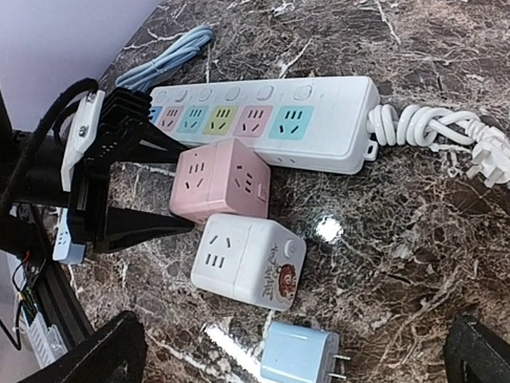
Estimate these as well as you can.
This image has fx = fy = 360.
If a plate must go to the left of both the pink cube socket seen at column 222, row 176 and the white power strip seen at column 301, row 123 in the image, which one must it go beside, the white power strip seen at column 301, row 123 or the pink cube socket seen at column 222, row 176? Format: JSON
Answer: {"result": "the pink cube socket"}
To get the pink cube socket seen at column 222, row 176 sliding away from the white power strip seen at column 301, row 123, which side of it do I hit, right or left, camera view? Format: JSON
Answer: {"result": "right"}
